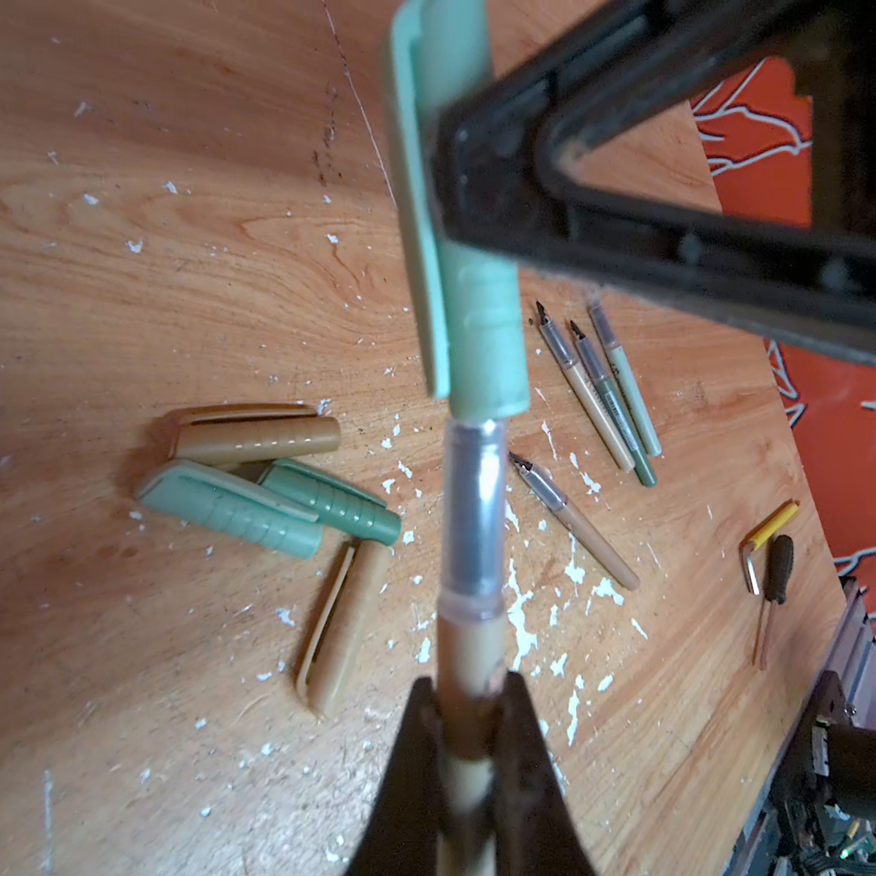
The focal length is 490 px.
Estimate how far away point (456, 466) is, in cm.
7.4
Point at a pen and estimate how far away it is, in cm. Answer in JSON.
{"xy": [561, 351], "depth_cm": 31.3}
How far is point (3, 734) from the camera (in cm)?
12.3
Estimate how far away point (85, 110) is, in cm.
16.9
